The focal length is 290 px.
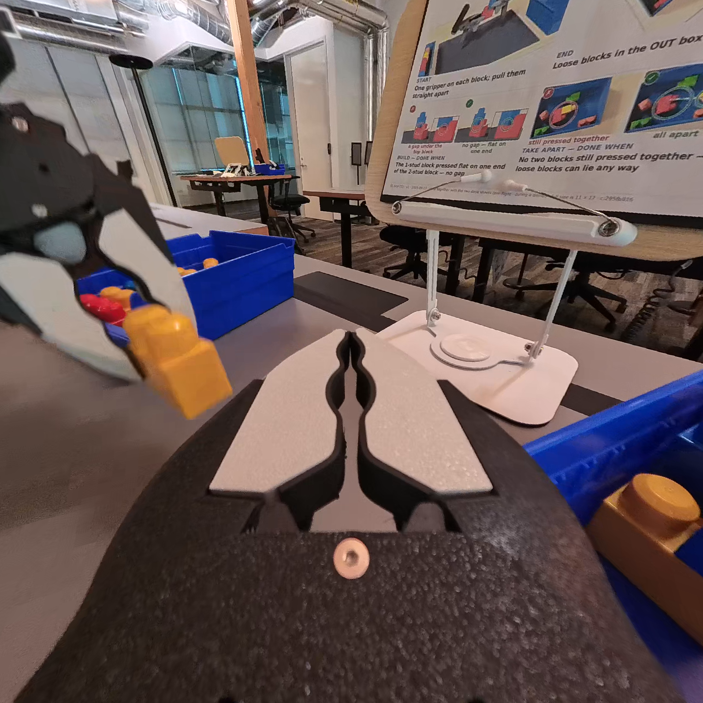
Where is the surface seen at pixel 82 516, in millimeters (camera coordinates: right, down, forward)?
(-194, 119, 212)

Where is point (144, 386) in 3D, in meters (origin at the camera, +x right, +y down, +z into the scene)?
(-0.236, 0.040, 0.336)

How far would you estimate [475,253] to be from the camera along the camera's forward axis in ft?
11.38

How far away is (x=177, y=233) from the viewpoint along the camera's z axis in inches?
31.01

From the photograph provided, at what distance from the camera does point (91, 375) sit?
1.167ft

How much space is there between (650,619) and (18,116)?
0.43 meters

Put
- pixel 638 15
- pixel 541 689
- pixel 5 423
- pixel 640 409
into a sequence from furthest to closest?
1. pixel 5 423
2. pixel 638 15
3. pixel 640 409
4. pixel 541 689

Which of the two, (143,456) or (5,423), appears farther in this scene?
(5,423)

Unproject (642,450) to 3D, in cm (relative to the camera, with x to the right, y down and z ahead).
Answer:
(17.4, 5.9, 17.7)

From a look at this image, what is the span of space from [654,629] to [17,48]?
7.78 m

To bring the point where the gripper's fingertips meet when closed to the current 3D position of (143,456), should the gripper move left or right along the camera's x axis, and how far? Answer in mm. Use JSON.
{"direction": "left", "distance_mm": 180}

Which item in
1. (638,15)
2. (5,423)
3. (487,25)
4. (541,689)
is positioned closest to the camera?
(541,689)

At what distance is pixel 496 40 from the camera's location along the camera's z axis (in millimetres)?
261

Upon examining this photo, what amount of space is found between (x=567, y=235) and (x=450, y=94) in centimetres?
18.8

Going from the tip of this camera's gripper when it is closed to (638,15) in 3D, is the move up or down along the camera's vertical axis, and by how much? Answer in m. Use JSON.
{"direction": "up", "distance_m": 0.222}

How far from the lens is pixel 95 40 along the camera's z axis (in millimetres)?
4427

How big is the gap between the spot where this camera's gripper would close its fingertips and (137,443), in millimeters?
248

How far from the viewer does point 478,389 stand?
1.038 ft

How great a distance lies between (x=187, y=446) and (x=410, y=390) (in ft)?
0.21

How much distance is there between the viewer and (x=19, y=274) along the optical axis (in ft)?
0.52

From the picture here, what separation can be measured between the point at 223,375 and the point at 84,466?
17.2 centimetres

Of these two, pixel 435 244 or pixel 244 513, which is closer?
pixel 244 513

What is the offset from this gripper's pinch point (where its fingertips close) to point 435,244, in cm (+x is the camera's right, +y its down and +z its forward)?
(10.5, -12.6, 22.6)

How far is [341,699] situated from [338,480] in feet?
0.13

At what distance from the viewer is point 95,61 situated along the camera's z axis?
478.9cm

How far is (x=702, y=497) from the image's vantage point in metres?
0.16

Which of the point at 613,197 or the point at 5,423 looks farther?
the point at 5,423
